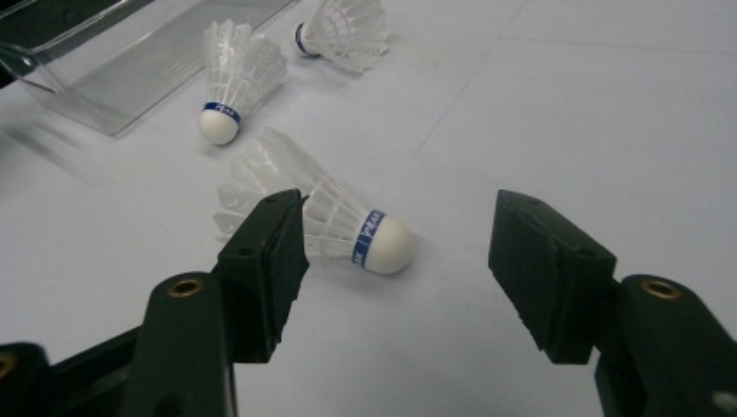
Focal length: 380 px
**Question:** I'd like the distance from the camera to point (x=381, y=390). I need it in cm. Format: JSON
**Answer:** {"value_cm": 14.1}

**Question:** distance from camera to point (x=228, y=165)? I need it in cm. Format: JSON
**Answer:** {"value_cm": 24.9}

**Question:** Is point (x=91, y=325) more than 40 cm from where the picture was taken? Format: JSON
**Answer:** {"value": false}

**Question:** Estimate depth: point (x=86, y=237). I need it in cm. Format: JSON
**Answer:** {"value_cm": 23.5}

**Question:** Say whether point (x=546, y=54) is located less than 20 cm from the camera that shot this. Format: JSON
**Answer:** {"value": false}

